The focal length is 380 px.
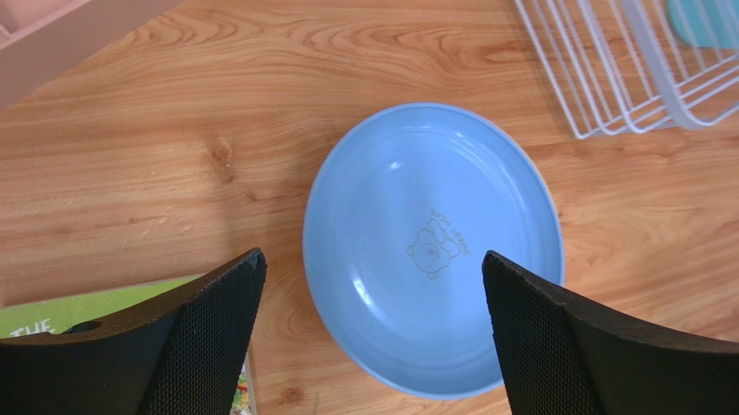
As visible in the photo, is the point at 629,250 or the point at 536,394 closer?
the point at 536,394

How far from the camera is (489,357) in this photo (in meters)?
0.26

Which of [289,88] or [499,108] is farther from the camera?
[499,108]

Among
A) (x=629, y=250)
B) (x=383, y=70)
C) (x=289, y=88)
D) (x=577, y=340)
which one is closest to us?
(x=577, y=340)

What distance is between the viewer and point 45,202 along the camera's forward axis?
22.9 cm

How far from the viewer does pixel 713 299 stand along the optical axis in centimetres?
38.2

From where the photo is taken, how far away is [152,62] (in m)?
0.26

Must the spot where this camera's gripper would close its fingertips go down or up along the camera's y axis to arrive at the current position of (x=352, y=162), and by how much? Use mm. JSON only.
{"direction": "up", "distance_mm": 52}

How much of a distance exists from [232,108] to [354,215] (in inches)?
4.60

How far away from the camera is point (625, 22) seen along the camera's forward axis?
387mm

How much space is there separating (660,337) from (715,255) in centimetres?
44.5

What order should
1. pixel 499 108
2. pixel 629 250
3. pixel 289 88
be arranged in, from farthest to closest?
pixel 629 250 → pixel 499 108 → pixel 289 88

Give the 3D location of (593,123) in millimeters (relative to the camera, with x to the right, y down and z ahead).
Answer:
(213, -86, 361)

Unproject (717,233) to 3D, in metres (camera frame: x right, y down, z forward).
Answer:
(0.364, 0.023, 0.394)

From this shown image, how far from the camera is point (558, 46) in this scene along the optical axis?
0.36 m

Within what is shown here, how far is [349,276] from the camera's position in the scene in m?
0.25

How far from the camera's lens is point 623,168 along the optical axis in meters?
0.37

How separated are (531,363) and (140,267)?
9.41 inches

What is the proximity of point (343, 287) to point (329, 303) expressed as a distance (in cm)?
1.8

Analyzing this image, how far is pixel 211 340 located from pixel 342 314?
144 mm

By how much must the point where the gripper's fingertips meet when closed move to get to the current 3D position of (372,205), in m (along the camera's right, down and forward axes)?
(-0.001, -0.023, 0.117)

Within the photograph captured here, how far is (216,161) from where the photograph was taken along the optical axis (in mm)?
260

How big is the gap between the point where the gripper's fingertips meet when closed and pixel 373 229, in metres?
0.12

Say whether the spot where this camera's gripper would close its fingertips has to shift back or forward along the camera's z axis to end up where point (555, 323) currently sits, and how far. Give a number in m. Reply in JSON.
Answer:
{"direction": "back", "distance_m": 0.061}

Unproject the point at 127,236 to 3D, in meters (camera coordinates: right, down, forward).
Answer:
(-0.160, 0.016, 0.240)

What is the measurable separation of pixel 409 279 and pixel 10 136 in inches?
10.58

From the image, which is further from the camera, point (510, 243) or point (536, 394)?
point (510, 243)
